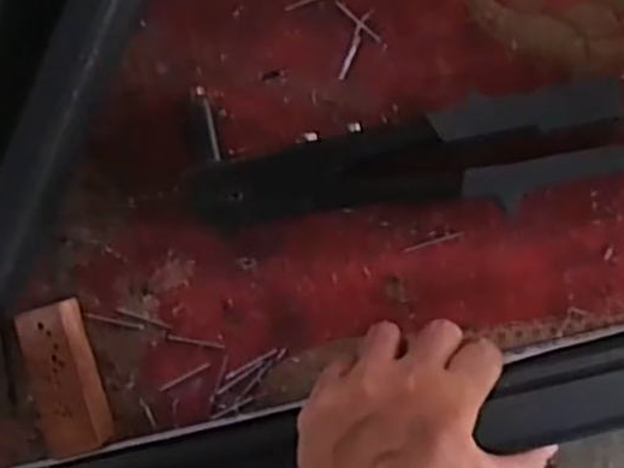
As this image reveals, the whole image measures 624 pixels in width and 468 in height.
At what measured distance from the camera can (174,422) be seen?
497 millimetres

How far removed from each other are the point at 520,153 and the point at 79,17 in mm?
266

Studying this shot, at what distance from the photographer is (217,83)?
19.11 inches

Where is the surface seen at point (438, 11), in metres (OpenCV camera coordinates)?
(0.074, -0.131, 0.486)

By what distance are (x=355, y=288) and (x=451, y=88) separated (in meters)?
0.131

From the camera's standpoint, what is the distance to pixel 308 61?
488 mm

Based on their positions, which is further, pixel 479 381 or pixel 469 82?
pixel 469 82

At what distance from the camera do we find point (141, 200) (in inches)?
19.25

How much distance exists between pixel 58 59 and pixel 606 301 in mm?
352

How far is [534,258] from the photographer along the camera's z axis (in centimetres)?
49.2

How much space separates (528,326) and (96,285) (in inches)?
10.26

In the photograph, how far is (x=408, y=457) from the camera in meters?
0.404

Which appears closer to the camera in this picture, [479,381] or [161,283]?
[479,381]

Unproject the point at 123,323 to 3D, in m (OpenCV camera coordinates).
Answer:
(-0.115, 0.054, 0.495)

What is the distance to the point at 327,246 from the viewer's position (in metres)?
0.489

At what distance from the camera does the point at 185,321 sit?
49.5 cm

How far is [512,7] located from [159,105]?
21.6 centimetres

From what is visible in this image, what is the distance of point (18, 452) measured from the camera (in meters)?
0.506

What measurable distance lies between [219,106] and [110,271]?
12.0cm

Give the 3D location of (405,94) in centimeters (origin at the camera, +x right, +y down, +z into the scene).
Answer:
(5.5, -8.3, 48.8)
